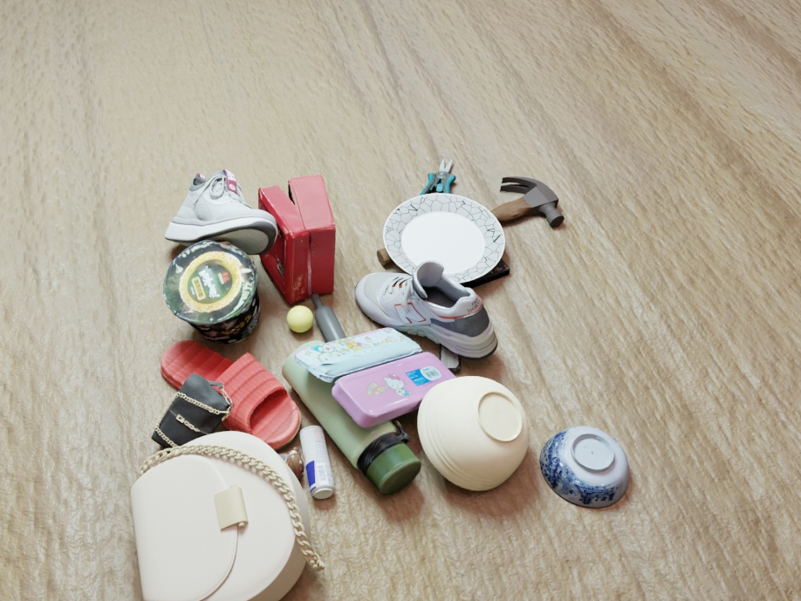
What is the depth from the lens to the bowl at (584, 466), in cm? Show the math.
Edge pixels: (540, 466), (629, 467)
Real size parallel to the image plane ≈ 11.5 cm
Size in the image = √((629 - 540)² + (467 - 466)²) = 89 px
Focal length ≈ 800 px
Depth = focal length · real size / size in the image = 800 · 11.5 / 89 = 103.4 cm
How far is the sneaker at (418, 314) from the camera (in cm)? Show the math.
Edge pixels: (355, 285), (498, 341)
Real size parallel to the image plane ≈ 22.0 cm
Size in the image = √((498 - 355)² + (341 - 285)²) = 154 px
Depth = focal length · real size / size in the image = 800 · 22.0 / 154 = 114.3 cm
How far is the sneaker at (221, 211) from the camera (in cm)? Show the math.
Edge pixels: (165, 232), (277, 231)
Real size parallel to the image plane ≈ 17.3 cm
Size in the image = √((277 - 165)² + (232 - 231)²) = 112 px
Depth = focal length · real size / size in the image = 800 · 17.3 / 112 = 123.6 cm
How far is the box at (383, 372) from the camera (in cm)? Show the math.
Edge pixels: (293, 359), (453, 377)
Real size parallel to the image plane ≈ 21.8 cm
Size in the image = √((453 - 293)² + (377 - 359)²) = 161 px
Depth = focal length · real size / size in the image = 800 · 21.8 / 161 = 108.3 cm
